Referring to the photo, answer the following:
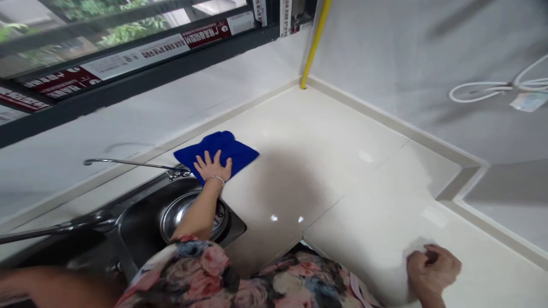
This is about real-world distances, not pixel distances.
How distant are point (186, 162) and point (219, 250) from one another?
1.276 feet

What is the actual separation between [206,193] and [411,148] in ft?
2.389

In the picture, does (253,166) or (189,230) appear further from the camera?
(253,166)

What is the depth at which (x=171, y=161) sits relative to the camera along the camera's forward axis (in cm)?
51.1

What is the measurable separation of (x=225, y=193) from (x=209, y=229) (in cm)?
14.4

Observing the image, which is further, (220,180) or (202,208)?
(220,180)

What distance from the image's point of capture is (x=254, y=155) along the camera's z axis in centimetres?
51.1

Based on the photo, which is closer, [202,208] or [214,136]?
[202,208]

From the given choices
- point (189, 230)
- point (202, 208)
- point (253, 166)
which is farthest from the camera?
point (253, 166)

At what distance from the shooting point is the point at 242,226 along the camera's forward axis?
0.427m

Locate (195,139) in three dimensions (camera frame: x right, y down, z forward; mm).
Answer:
(-312, -72, 529)

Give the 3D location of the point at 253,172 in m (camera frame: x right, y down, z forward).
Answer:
(-0.083, 0.084, 0.469)

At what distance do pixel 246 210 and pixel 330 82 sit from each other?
2.330ft

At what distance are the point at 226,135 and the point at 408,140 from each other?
699 mm

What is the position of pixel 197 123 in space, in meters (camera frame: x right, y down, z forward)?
(-0.296, -0.146, 0.514)

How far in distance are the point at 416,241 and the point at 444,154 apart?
0.420 m

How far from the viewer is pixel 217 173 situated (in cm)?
44.8

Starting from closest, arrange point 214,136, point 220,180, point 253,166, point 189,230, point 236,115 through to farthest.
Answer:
point 189,230, point 220,180, point 253,166, point 214,136, point 236,115

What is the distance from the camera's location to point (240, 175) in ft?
1.541

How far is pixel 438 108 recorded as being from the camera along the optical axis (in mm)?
416

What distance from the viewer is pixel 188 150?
0.518 metres

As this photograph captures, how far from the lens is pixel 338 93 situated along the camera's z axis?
598mm

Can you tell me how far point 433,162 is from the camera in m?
0.505
